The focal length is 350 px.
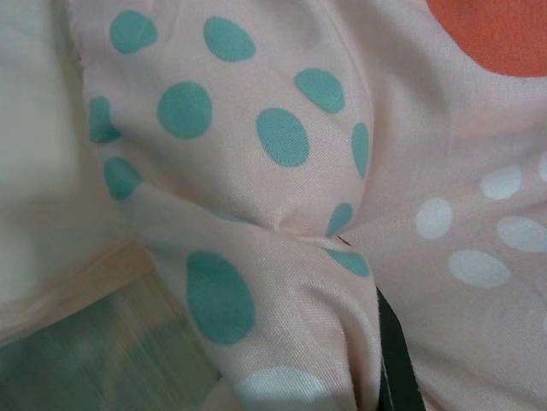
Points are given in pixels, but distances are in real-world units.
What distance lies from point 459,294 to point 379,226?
0.027 metres

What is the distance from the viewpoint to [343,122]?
78mm

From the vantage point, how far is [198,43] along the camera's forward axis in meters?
0.075

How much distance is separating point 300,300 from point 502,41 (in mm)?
83

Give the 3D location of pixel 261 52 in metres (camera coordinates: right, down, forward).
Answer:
(-0.004, -0.034, 0.077)

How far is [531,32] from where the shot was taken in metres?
0.090

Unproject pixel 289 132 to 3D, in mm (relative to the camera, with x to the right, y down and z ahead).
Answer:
(2, -15, 70)

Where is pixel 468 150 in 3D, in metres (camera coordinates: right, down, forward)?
(0.052, -0.015, 0.094)

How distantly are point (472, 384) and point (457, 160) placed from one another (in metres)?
0.057

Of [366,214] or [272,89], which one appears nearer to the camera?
[272,89]

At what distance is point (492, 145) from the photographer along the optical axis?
0.311 feet

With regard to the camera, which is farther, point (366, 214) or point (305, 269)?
point (366, 214)

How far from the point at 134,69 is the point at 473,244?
99 mm

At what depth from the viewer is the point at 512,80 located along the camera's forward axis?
0.087 meters

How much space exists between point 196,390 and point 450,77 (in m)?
0.114

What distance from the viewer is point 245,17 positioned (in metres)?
0.080

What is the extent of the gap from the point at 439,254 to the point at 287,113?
2.36 inches

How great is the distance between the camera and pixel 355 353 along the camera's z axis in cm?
6.4

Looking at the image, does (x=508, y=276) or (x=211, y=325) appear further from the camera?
(x=508, y=276)

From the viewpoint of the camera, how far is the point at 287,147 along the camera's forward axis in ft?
0.227

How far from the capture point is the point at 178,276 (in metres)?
0.067
